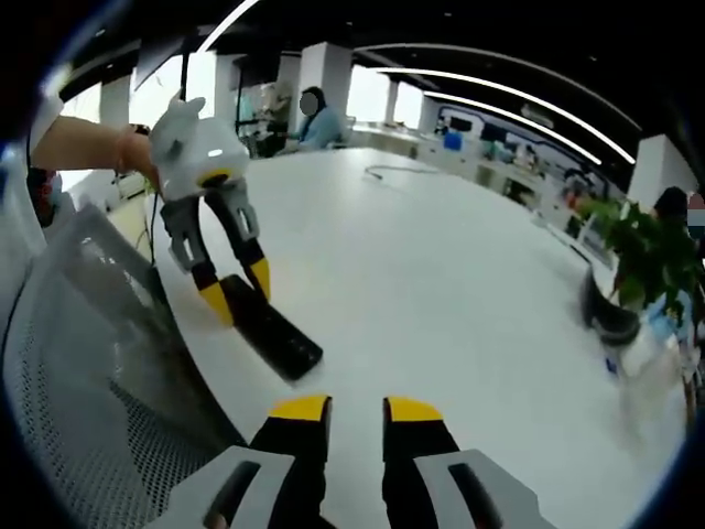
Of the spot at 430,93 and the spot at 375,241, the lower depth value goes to the spot at 375,241.
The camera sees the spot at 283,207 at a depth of 44 cm.
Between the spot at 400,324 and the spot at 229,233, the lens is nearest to the spot at 229,233.
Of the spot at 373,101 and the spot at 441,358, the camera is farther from the spot at 373,101.
